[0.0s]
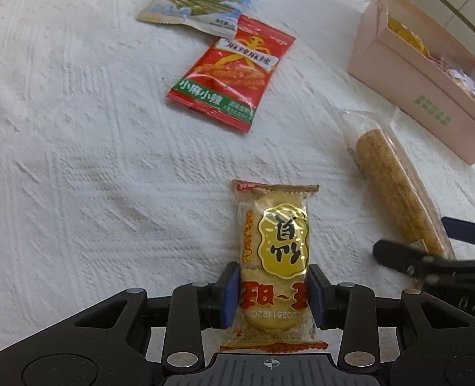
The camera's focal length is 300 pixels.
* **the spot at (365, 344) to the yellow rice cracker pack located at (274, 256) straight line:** 7 centimeters.
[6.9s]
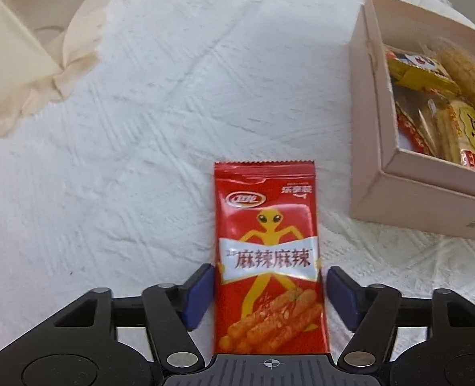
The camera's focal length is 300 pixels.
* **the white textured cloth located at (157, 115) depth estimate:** 21 centimeters.
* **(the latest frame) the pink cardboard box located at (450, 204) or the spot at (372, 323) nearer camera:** The spot at (372, 323).
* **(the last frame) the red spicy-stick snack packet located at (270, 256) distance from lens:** 14 centimeters.
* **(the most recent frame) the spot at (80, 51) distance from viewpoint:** 25 centimeters.
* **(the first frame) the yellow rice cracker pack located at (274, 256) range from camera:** 13 centimeters.
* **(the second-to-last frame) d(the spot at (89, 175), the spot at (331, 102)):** 20 centimeters.
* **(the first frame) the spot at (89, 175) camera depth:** 16 centimeters.
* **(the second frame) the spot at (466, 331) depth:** 6 centimeters.
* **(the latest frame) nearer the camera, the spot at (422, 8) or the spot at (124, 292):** The spot at (124, 292).
